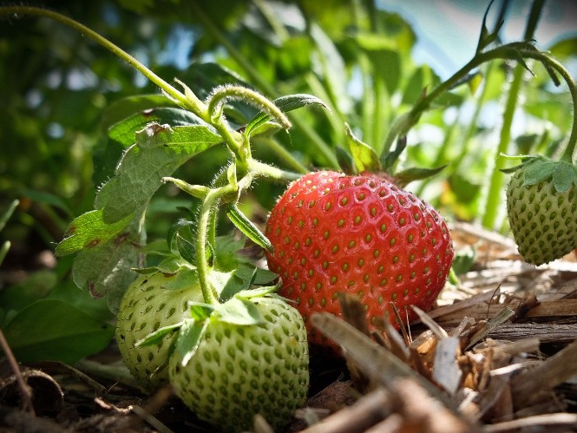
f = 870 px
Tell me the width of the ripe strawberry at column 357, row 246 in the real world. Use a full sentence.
From the image, the width of the ripe strawberry at column 357, row 246 is estimated at 37 millimeters.

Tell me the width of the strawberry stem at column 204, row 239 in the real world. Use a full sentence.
From the image, the width of the strawberry stem at column 204, row 239 is estimated at 3 millimeters.

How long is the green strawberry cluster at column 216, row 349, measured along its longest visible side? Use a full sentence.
The longest measurement of the green strawberry cluster at column 216, row 349 is around 35 millimeters.

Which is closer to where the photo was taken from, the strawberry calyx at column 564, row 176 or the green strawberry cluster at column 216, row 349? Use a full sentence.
In the comparison between the strawberry calyx at column 564, row 176 and the green strawberry cluster at column 216, row 349, the closer to the camera is the green strawberry cluster.

